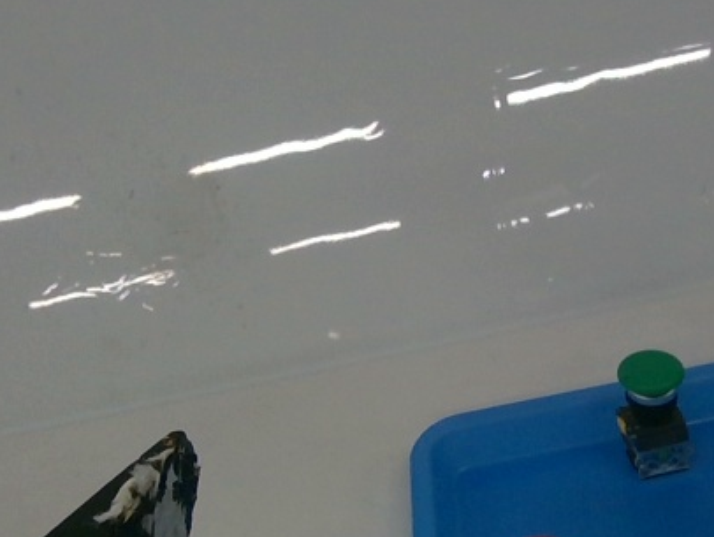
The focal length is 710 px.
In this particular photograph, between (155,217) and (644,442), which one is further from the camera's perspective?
(155,217)

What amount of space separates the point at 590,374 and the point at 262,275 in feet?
0.974

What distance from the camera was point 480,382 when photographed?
0.562 metres

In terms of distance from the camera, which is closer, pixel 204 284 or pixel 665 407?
pixel 665 407

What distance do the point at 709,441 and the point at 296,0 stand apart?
47.3 centimetres

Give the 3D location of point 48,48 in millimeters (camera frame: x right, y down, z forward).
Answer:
(-264, -189, 642)

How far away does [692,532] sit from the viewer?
381 mm

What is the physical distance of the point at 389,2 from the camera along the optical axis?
1.981ft

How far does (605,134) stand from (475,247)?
0.148m

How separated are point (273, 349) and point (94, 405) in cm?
17.7

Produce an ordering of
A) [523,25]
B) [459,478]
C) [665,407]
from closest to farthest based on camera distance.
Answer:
1. [665,407]
2. [459,478]
3. [523,25]

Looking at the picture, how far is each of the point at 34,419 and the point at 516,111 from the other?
0.522m

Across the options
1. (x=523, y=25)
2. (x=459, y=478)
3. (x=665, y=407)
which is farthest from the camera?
(x=523, y=25)

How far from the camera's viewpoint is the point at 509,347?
0.594 meters

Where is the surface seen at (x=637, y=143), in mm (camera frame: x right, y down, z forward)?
(242, -109, 594)

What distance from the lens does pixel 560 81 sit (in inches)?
23.46

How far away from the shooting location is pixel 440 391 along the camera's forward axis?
56.5 cm

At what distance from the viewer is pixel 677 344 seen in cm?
53.5

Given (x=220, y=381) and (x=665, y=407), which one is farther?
(x=220, y=381)

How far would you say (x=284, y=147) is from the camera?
0.631 meters

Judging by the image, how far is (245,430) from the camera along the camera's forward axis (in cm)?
59.1

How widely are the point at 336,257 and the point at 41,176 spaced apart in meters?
0.271

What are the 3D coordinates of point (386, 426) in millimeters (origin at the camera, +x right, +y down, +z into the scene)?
(22, 122, 544)
